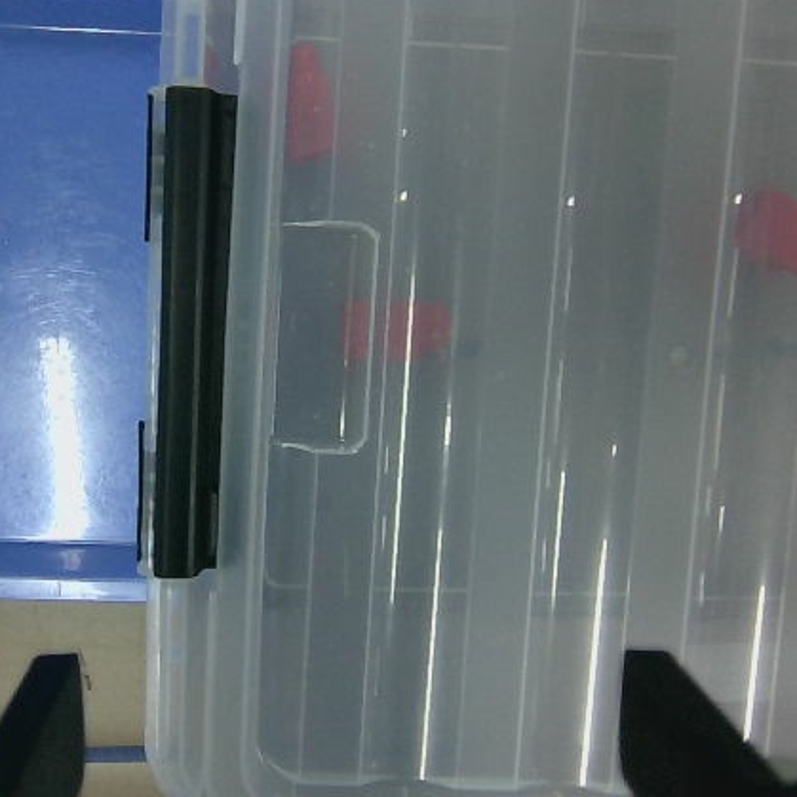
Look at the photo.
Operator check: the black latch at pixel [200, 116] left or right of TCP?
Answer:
left
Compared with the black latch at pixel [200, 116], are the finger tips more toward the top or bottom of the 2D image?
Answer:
bottom
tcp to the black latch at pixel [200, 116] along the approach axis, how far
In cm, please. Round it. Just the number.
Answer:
16
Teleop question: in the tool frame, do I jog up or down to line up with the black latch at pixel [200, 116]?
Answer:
up
